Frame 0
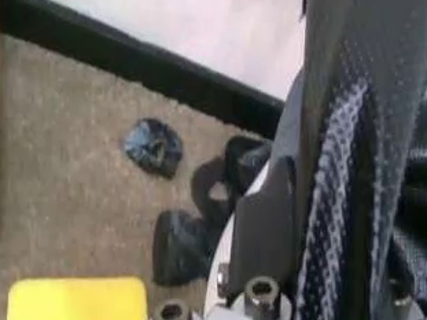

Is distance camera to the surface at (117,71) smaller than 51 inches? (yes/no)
yes
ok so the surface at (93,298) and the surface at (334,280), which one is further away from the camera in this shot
the surface at (93,298)
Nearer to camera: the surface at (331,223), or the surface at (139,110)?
the surface at (331,223)
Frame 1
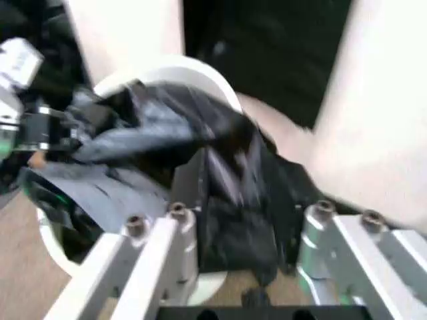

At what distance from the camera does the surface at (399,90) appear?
15.0 inches
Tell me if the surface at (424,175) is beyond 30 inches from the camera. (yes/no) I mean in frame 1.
no
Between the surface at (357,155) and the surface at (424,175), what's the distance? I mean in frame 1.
4.7 inches
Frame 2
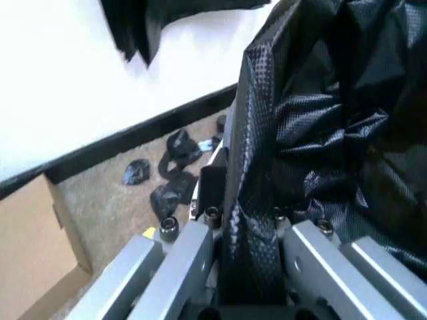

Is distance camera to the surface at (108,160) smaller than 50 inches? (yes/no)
yes
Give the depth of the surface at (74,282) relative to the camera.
14.9 inches
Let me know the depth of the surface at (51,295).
13.9 inches
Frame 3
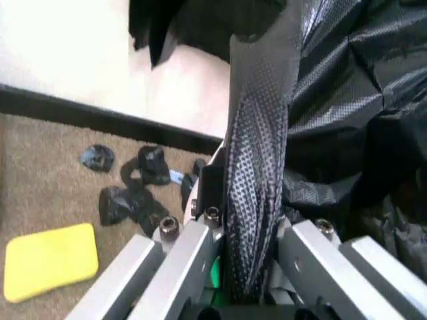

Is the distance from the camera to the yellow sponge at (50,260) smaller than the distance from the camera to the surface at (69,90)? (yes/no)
yes
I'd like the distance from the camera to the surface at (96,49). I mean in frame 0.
20.2 inches
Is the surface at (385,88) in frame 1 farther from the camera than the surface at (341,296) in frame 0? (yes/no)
yes
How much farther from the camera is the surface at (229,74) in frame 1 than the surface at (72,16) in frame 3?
5.3 inches
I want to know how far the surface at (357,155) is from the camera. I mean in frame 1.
19.1 inches
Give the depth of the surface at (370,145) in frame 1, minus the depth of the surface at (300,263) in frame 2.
14.9 inches
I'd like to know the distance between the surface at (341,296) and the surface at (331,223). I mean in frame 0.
0.4 inches
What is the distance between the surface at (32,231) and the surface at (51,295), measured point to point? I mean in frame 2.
3.9 inches
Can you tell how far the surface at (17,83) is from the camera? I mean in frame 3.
16.3 inches
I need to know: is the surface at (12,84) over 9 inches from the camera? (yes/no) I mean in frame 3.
yes
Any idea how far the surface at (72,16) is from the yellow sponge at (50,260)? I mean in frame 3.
11.6 inches
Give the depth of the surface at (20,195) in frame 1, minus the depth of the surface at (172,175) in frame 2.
6.8 inches
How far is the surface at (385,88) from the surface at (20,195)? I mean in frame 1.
38.9 inches
